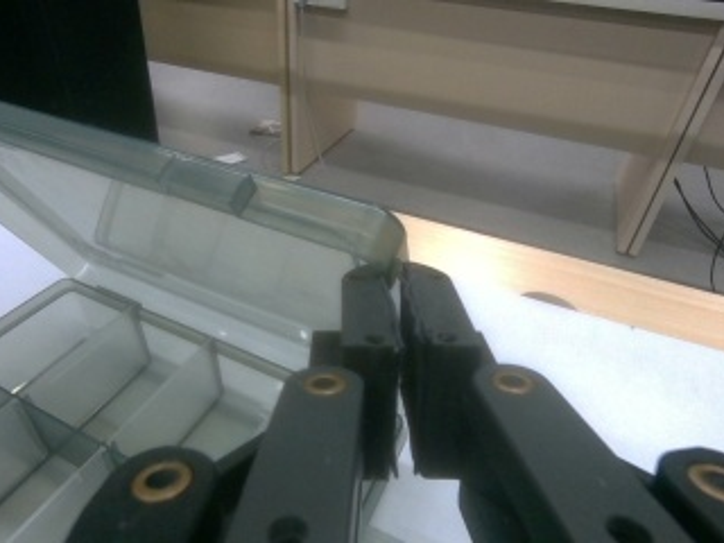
> Tell me the distance from the viewpoint to the spot at pixel (659, 306).
The spot at pixel (659, 306) sits 36.7 centimeters from the camera.
> Between the spot at pixel (492, 84) and the spot at pixel (659, 306), how far is it?
The distance of the spot at pixel (659, 306) from the spot at pixel (492, 84) is about 128.9 centimeters.
> quick q: the spot at pixel (363, 145) farther from cam than the spot at pixel (632, 431)? True or false?
True.
> How far does the camera sit from the spot at pixel (442, 91)?
The z-distance from the camera to the spot at pixel (442, 91) is 156.8 centimeters.
